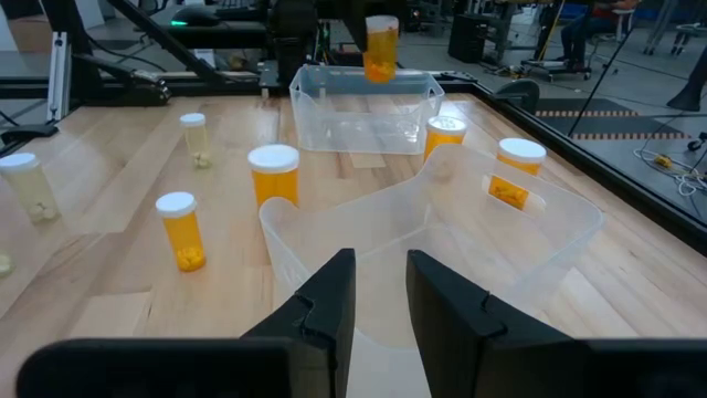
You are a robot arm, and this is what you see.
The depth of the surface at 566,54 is 414.8 cm.
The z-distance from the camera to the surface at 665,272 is 31.6 cm.
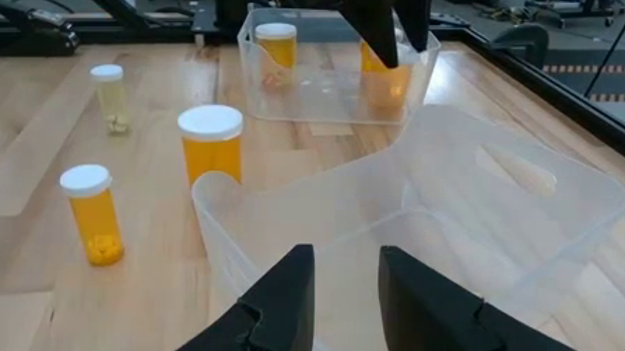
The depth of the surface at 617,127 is 46.5 cm.
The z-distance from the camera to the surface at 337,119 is 48.3 cm.
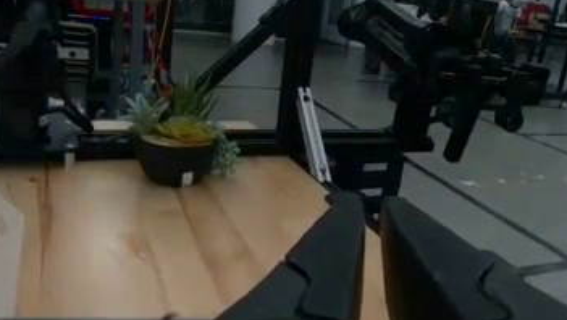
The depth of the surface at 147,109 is 64.3 cm.
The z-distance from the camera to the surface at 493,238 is 258.2 cm.
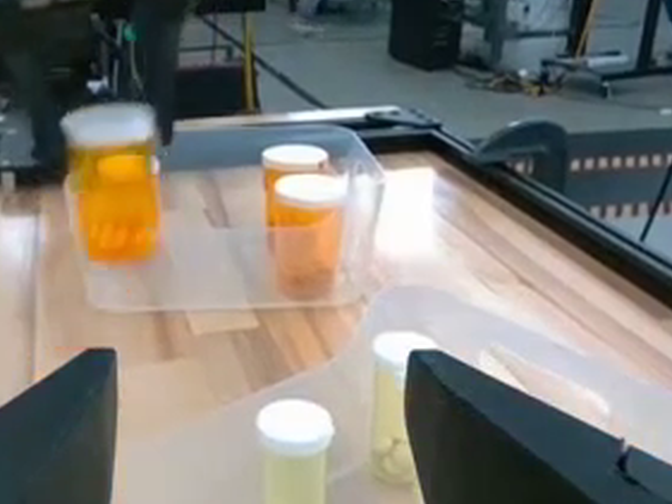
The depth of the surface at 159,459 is 29.1 cm.
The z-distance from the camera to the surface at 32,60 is 34.4 cm.
